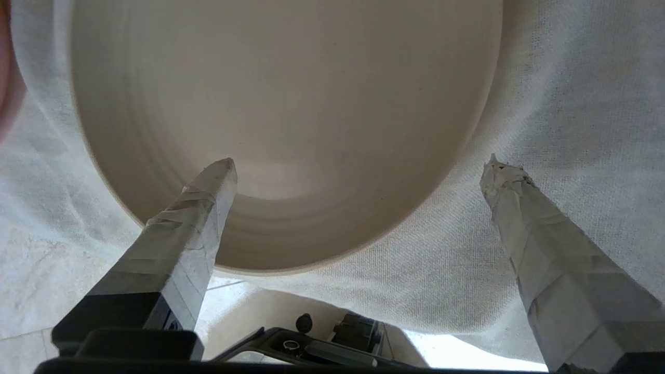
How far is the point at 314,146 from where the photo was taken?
0.156 m

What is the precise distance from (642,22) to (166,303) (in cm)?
16.4

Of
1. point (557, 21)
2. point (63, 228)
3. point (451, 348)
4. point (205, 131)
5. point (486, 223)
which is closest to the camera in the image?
point (557, 21)

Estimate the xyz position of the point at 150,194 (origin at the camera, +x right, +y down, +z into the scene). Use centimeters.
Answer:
(-9.1, 0.2, 16.4)

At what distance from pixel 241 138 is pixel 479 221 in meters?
0.118

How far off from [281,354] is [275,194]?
34.1 centimetres

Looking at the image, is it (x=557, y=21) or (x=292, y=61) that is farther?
(x=292, y=61)

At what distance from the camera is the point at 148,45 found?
17.4 centimetres

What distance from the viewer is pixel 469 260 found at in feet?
0.488

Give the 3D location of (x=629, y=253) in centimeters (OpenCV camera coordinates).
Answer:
(11.0, 2.4, 12.4)

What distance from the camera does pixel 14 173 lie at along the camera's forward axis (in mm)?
218

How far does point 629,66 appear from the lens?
0.370 ft

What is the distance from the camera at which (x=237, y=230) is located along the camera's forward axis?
0.533ft

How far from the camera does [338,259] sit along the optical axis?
0.454 feet

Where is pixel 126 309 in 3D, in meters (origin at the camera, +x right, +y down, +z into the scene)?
(-0.042, 0.024, 0.066)

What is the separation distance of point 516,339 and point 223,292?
2.229 ft

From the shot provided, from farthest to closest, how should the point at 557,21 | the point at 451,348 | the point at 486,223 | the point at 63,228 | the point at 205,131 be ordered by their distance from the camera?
1. the point at 451,348
2. the point at 63,228
3. the point at 205,131
4. the point at 486,223
5. the point at 557,21

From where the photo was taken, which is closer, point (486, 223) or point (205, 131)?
point (486, 223)

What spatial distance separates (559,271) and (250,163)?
13.4cm

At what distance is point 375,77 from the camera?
0.476ft

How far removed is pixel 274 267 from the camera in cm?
14.5

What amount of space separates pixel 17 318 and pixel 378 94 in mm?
1247

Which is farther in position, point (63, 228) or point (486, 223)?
point (63, 228)
